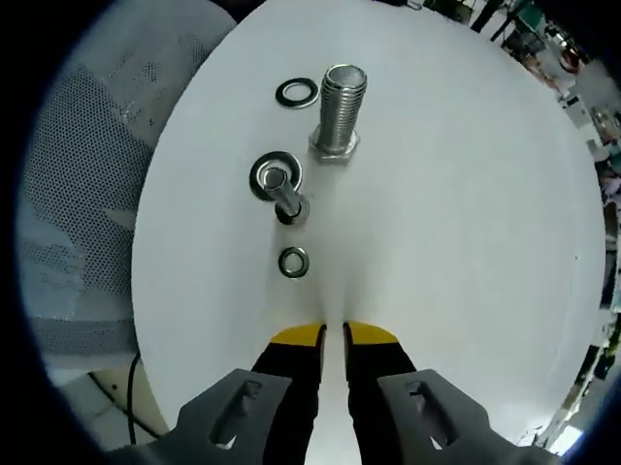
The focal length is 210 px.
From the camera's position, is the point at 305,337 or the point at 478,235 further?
the point at 478,235

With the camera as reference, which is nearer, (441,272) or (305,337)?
(305,337)

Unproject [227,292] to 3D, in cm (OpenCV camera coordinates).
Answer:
(-6.4, 3.9, 12.0)

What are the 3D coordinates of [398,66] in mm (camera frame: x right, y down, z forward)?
(73, -168, 146)

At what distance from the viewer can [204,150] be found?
0.130 metres

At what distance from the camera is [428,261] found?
0.419 feet

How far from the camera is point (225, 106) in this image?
135 millimetres

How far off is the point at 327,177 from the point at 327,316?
0.088 m

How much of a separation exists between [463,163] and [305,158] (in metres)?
0.130

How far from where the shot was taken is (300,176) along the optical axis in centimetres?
12.9

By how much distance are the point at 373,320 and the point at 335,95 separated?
12.8cm

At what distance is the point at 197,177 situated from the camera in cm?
12.8

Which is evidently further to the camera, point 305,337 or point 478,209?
point 478,209

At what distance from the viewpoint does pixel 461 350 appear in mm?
122

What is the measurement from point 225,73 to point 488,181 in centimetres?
27.0

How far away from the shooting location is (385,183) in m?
0.131

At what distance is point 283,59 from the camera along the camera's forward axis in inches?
5.60

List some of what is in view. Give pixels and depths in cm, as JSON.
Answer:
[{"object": "thin stud", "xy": [283, 194], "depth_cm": 7.5}, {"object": "tabletop", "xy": [457, 214], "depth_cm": 13.2}, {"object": "small washer", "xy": [294, 263], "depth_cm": 12.4}]
